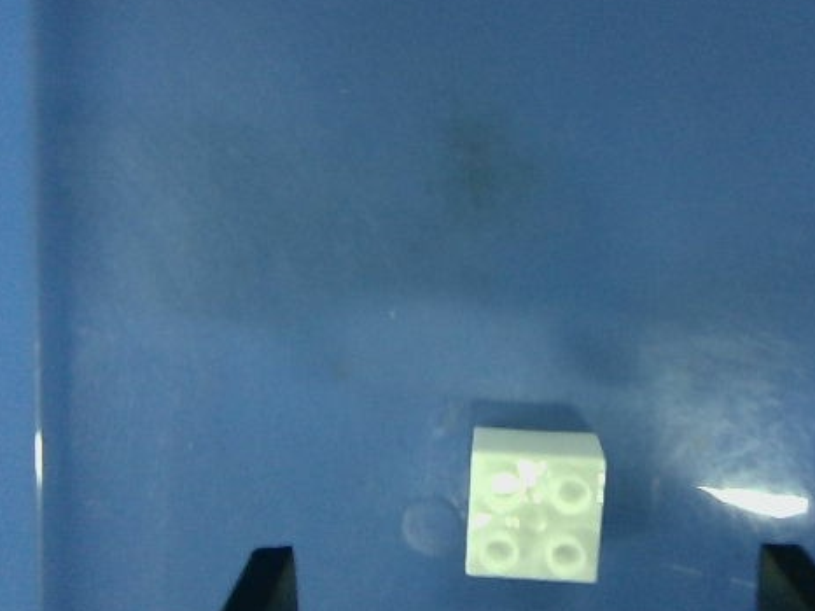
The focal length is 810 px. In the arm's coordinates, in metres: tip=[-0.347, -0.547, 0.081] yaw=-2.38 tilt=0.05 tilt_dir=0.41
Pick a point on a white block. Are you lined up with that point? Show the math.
White block: at (536, 505)
Going straight down, the gripper lands at: (526, 459)
Error right in the image ≈ 0.002 m
Error up in the image ≈ -0.012 m
Image right, in the arm's axes = (cos(yaw), sin(yaw)) = (cos(-2.38), sin(-2.38)) = (-0.724, -0.690)
Image up, in the arm's axes = (-sin(yaw), cos(yaw)) = (0.690, -0.724)
Move = error right · image right + error up · image up = 0.002 · (-0.724, -0.690) + (-0.012) · (0.690, -0.724) = (-0.010, 0.007) m
Target = tip + move = (-0.347, -0.547) + (-0.010, 0.007) = (-0.357, -0.540) m
Distance to move = √((-0.010)² + 0.007²) = 0.012 m
Lined up (within 0.02 m)? 0.012 < 0.02, so yes
